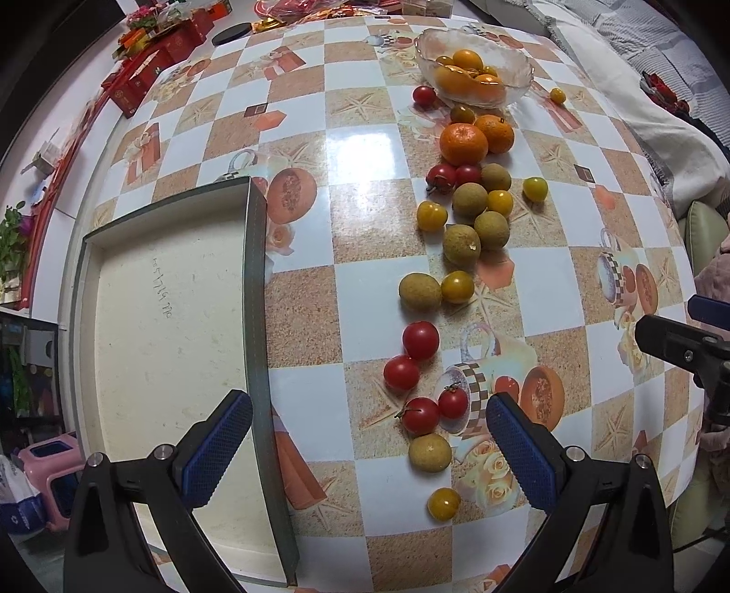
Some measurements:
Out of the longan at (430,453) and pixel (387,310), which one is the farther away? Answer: pixel (387,310)
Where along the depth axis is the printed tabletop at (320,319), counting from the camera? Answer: 18.4 centimetres
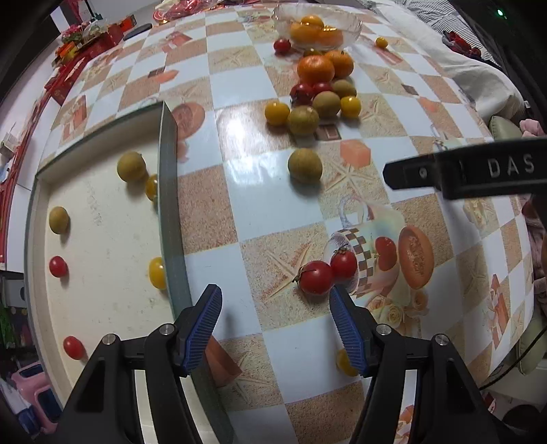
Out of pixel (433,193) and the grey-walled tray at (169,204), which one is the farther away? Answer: pixel (433,193)
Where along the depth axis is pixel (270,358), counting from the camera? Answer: 13.3 centimetres
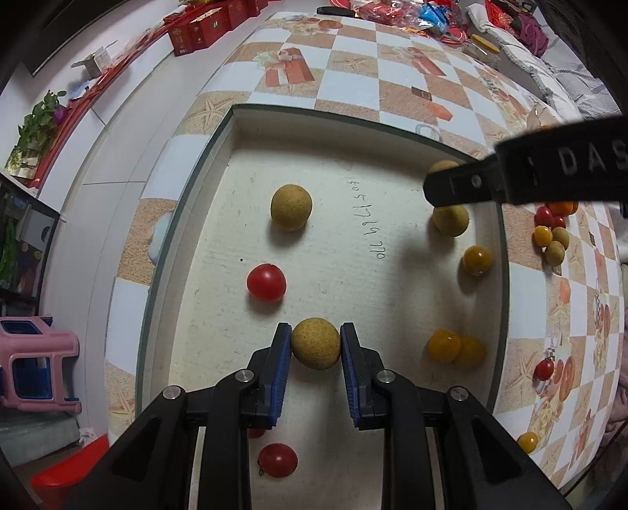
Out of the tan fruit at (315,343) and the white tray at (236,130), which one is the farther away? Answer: the white tray
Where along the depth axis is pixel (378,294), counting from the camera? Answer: 14.6 centimetres
